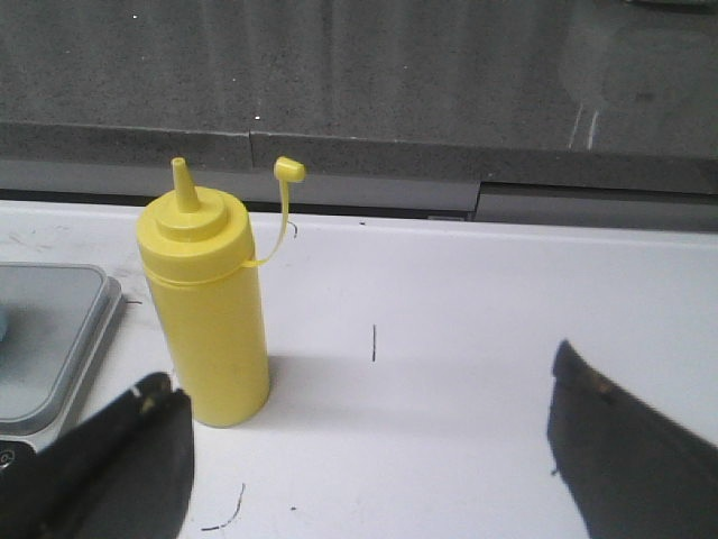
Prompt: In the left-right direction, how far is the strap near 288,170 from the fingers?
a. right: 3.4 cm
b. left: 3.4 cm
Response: b

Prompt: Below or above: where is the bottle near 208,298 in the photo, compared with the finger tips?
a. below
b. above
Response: b

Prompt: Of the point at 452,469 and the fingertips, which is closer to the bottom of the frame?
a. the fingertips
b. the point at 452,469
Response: b

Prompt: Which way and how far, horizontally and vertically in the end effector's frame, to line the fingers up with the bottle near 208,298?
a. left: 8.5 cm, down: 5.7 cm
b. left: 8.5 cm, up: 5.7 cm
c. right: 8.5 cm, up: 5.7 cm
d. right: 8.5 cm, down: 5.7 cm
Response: a

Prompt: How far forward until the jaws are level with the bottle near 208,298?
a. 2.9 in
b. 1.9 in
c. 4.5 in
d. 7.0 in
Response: d

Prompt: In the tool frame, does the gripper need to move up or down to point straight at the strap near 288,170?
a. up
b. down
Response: a

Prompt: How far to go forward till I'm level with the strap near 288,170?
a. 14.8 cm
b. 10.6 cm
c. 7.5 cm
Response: a

